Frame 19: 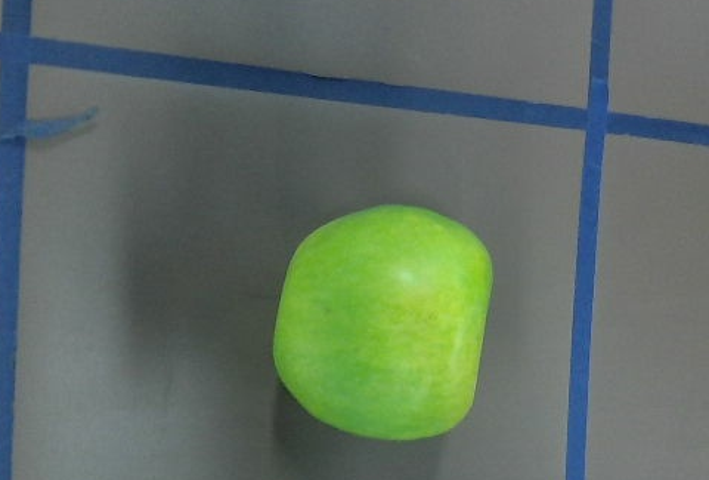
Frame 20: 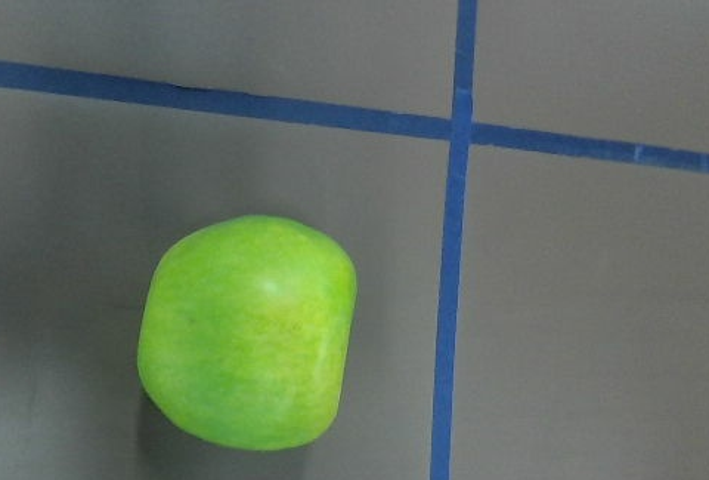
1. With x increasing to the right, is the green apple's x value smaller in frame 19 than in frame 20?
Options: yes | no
no
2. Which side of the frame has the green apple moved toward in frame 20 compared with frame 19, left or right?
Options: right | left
left
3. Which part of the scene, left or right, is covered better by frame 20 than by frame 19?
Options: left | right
right
